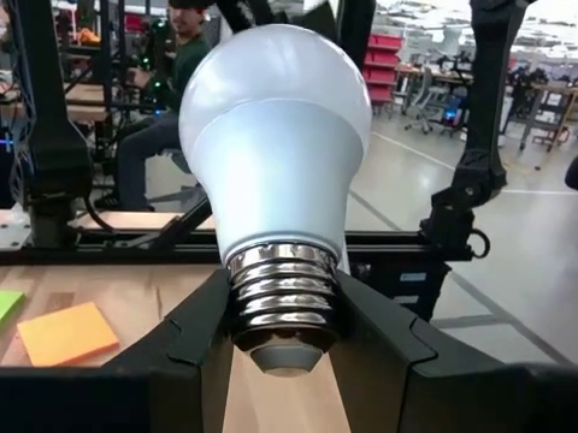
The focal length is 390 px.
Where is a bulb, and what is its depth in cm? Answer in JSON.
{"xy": [276, 113], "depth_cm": 9.7}
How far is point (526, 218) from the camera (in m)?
3.18
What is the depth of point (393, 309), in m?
0.08
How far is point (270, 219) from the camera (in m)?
0.09
